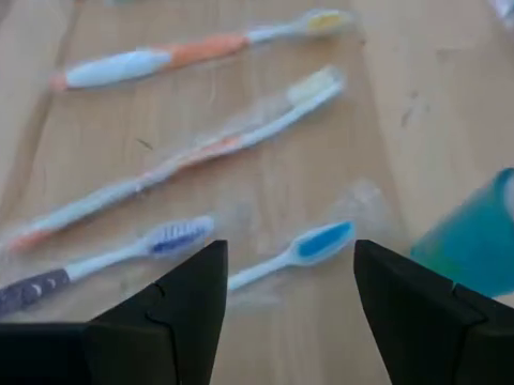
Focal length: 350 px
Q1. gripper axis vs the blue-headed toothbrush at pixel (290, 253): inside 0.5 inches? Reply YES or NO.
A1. NO

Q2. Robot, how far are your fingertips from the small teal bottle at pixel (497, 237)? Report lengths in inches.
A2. 2.4

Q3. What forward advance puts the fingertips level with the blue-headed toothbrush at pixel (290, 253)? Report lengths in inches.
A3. 1.6

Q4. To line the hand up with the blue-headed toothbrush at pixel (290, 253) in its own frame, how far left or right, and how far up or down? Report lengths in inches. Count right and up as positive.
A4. (0.2, -1.0)

